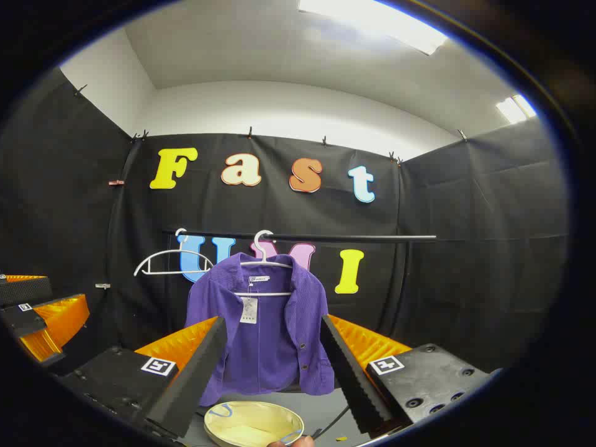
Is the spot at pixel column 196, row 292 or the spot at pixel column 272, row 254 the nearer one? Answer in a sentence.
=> The spot at pixel column 196, row 292 sits closer.
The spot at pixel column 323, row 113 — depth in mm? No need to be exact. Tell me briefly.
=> Approximately 1611 mm.
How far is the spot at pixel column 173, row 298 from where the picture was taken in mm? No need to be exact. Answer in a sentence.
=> I'd say 915 mm.
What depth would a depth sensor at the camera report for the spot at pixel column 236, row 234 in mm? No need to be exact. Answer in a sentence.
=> That's 545 mm.
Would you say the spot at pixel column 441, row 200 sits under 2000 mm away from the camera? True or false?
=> True.
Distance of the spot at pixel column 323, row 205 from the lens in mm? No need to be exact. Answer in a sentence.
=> The camera is 1159 mm from the spot at pixel column 323, row 205.
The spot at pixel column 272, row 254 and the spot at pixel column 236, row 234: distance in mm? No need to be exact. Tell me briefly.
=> 505 mm or so.
